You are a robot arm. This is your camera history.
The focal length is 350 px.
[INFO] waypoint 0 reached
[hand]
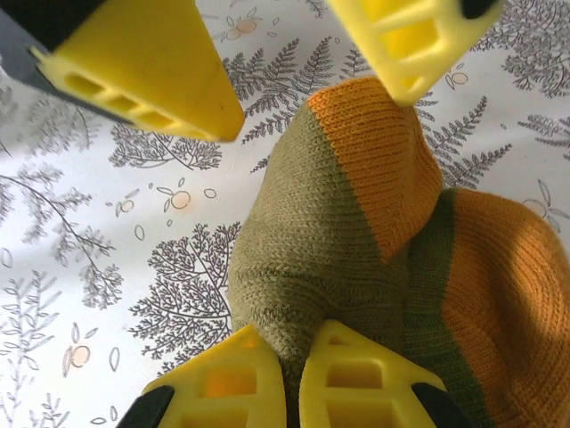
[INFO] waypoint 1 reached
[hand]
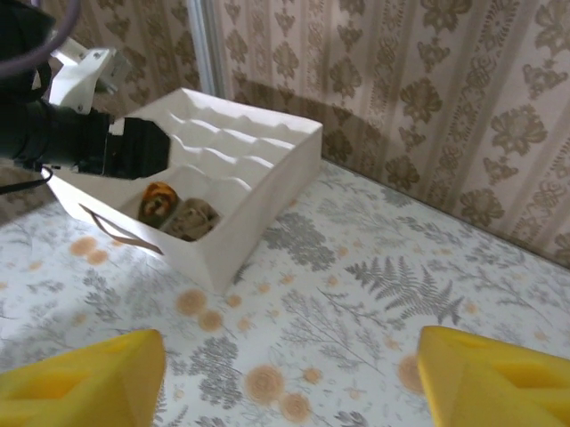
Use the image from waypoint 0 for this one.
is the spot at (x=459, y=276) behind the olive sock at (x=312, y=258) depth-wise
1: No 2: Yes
2: Yes

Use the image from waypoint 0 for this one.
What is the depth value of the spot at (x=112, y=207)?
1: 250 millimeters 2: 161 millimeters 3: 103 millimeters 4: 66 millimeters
2: 161 millimeters

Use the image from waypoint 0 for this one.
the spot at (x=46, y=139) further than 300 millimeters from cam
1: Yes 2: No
2: No

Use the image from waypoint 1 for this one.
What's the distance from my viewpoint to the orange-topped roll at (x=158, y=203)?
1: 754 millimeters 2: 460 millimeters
2: 460 millimeters

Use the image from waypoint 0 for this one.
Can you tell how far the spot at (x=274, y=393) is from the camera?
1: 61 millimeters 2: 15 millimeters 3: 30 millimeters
1: 61 millimeters

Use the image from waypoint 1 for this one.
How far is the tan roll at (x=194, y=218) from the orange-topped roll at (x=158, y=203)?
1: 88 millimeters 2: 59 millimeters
2: 59 millimeters

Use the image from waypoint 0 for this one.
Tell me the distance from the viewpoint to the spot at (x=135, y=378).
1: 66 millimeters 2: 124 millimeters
2: 124 millimeters

